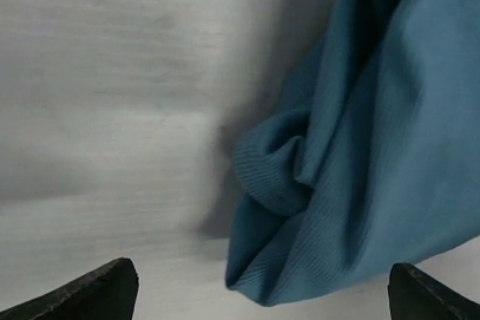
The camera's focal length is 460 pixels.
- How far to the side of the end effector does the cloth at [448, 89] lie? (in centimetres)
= right by 6
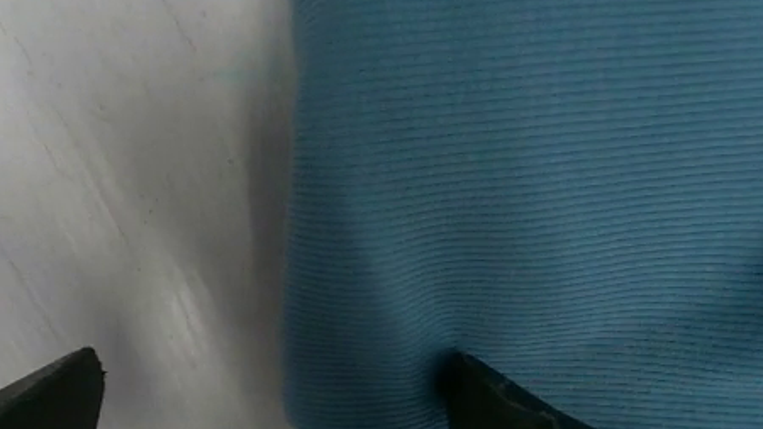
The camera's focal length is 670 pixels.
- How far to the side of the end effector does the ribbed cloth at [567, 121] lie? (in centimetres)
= right by 6
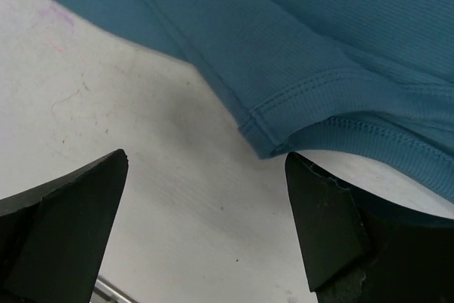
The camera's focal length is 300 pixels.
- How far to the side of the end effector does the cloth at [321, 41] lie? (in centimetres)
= right by 5
